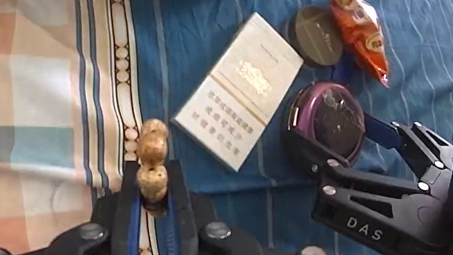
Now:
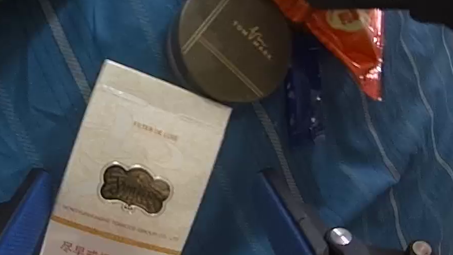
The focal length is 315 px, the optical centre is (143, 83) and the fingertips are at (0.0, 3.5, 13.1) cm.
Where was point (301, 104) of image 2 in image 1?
[338, 81]
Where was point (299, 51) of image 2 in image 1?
[344, 58]
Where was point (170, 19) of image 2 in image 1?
[286, 17]
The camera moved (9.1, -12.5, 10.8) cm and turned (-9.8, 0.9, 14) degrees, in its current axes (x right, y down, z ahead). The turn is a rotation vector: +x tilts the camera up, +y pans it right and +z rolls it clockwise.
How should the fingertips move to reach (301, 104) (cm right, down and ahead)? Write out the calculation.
Same point in image 1: (338, 81)
Lens distortion: too large to triangulate
Estimated depth ≈ 13.8 cm
Right of the camera ≈ 7.6 cm
Down from the camera ≈ 1.0 cm
Offset = (right, down, depth) - fingertips = (7.6, 1.0, 13.8) - (0.0, 3.5, 13.1) = (7.6, -2.5, 0.7) cm
Between the fingers? no
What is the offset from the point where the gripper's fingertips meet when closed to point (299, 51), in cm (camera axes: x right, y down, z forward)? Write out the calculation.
Same point in image 1: (344, 58)
Lens distortion: too large to triangulate
Estimated depth ≈ 13.7 cm
Right of the camera ≈ 7.4 cm
Down from the camera ≈ -1.5 cm
Offset = (right, down, depth) - fingertips = (7.4, -1.5, 13.7) - (0.0, 3.5, 13.1) = (7.4, -5.0, 0.6) cm
Between the fingers? no
